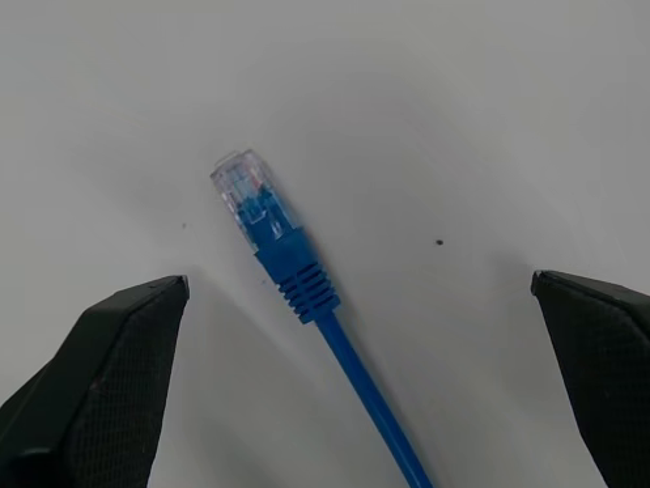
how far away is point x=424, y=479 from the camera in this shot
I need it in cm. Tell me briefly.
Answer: The estimated depth of point x=424, y=479 from the camera is 12 cm.
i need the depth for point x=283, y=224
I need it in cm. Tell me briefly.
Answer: The estimated depth of point x=283, y=224 from the camera is 11 cm.
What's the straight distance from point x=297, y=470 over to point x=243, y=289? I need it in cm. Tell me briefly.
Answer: The direct distance between point x=297, y=470 and point x=243, y=289 works out to 4 cm.
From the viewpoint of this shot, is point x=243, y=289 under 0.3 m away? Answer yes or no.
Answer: yes
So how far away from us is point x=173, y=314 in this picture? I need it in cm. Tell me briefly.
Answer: Along the camera's viewing axis, point x=173, y=314 is 9 cm out.
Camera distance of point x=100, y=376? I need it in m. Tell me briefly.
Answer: From where the picture was taken, point x=100, y=376 is about 0.06 m away.
